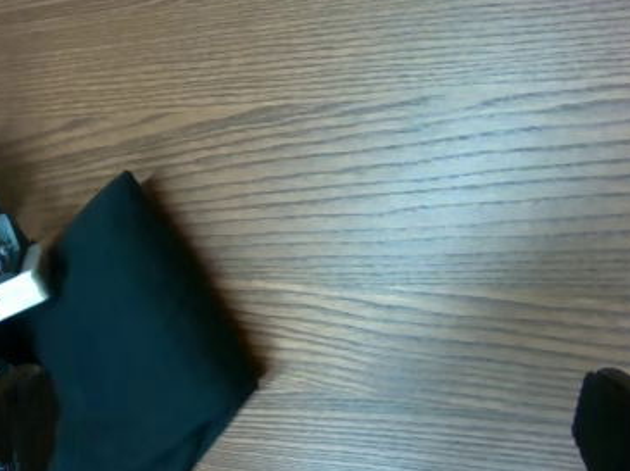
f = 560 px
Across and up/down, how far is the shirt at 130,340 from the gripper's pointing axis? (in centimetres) Left: 12.7cm; down: 17.7cm.
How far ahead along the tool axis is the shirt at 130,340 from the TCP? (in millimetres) 228mm.
